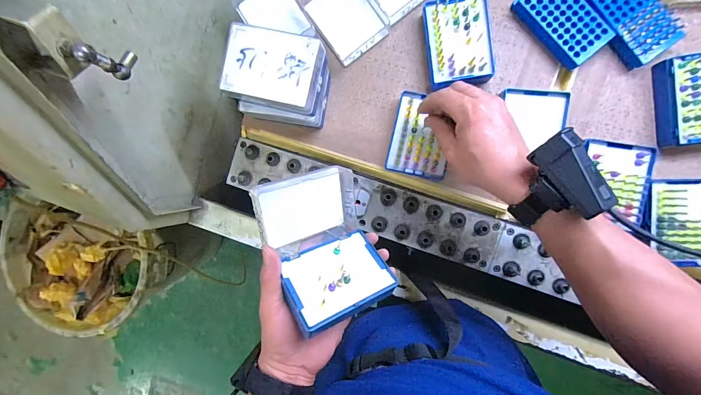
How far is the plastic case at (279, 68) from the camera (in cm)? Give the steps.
Endpoints: (225, 53), (321, 73)
Actual span ≈ 11.7 cm
Span in the image = √((321 − 225)² + (73 − 53)²) = 98 px
Focal length ≈ 320 px
Depth = focal length × actual span ÷ span in the image = 320 × 11.7 ÷ 98 = 38.2 cm
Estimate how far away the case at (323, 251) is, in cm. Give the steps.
Endpoints: (293, 176), (352, 316)
Actual span ≈ 15.9 cm
Span in the image = √((352 − 293)² + (316 − 176)²) = 152 px
Depth = focal length × actual span ÷ span in the image = 320 × 15.9 ÷ 152 = 33.5 cm
